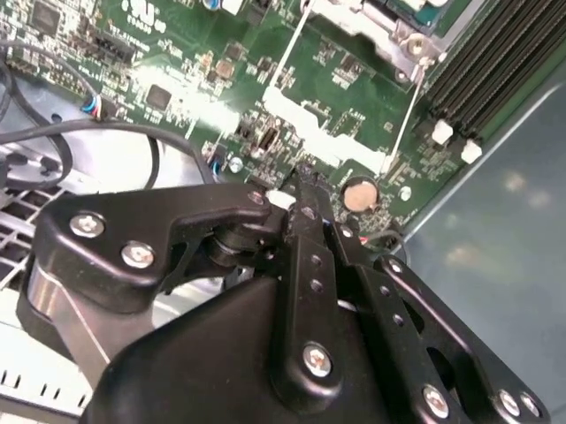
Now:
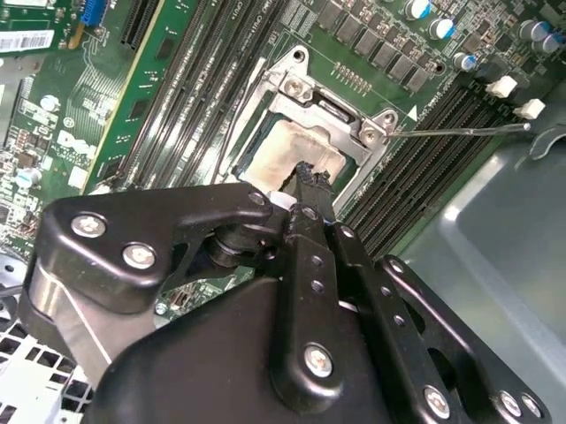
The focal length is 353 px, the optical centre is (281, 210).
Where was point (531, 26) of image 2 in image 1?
out of view
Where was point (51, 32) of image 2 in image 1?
out of view
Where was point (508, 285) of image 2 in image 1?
out of view
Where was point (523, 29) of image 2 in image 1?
out of view
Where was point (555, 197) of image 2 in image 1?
out of view
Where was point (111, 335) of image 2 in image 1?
on the gripper
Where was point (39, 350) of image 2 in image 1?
hidden
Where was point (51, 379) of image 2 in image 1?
hidden
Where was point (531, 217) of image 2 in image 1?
out of view
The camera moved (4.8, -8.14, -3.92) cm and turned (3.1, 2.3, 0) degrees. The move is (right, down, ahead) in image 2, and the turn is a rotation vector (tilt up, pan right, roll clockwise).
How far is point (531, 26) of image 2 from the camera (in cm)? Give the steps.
Same point in image 1: out of view, so can't triangulate
Depth by eye: about 15.8 cm
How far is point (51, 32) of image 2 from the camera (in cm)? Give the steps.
Same point in image 1: out of view, so can't triangulate
Depth by eye: about 13.1 cm
